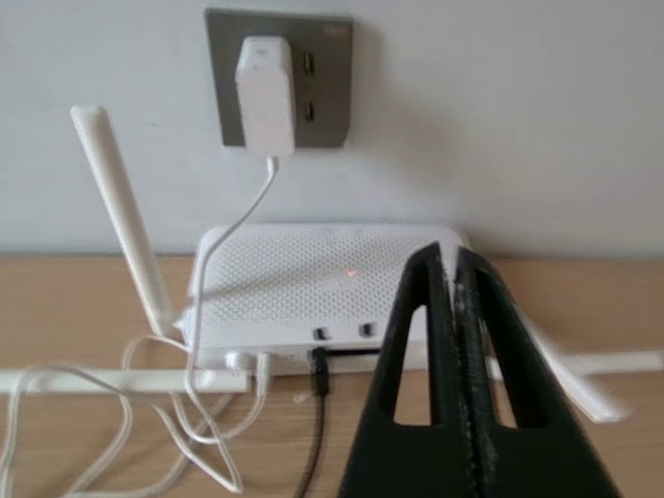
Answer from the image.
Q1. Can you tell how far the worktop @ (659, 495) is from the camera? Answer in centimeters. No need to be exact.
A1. 32 centimeters

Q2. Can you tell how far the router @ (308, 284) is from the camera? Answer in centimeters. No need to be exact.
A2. 37 centimeters

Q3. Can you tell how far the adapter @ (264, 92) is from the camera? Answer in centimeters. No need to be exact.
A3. 30 centimeters

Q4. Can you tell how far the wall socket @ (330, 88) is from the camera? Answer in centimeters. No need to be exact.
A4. 34 centimeters

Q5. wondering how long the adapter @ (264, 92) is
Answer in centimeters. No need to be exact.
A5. 7 centimeters

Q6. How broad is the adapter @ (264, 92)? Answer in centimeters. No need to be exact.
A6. 3 centimeters

